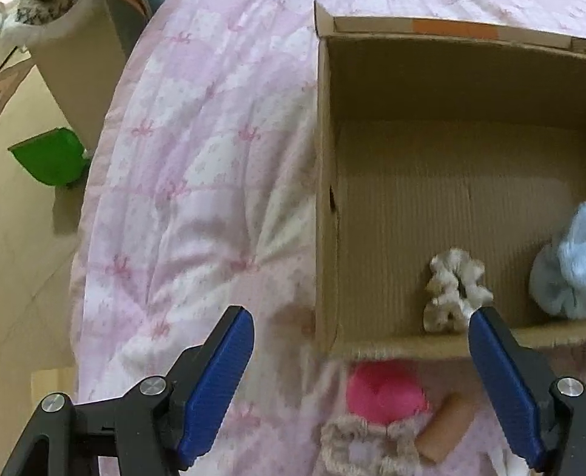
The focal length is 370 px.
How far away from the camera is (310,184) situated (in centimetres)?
32.0

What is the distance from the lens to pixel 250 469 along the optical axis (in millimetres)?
217

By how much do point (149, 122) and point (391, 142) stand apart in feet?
0.752

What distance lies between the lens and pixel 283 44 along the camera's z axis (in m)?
0.428

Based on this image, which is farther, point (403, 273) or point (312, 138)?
point (312, 138)

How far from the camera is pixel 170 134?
1.111 ft

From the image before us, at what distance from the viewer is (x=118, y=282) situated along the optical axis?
0.304m

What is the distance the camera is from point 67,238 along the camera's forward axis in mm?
967

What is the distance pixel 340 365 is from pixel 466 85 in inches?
8.62

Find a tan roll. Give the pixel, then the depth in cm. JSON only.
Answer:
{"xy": [447, 424], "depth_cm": 20.8}

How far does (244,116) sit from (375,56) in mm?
181

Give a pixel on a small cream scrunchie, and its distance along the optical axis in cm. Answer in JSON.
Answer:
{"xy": [454, 287], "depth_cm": 23.3}

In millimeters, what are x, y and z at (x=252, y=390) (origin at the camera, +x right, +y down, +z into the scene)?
(-31, 104, 243)

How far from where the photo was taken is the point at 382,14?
47.9 centimetres

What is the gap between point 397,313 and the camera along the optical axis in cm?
25.9

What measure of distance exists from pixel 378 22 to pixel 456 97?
15.7 centimetres

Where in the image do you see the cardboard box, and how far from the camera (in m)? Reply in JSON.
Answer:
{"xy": [487, 84], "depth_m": 0.226}

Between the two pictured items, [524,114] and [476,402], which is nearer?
[476,402]

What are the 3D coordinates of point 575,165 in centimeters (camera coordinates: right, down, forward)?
(24.8, -6.2, 25.7)

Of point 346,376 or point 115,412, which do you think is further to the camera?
point 346,376

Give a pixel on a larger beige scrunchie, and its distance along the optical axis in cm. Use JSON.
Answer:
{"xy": [369, 472], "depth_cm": 20.1}
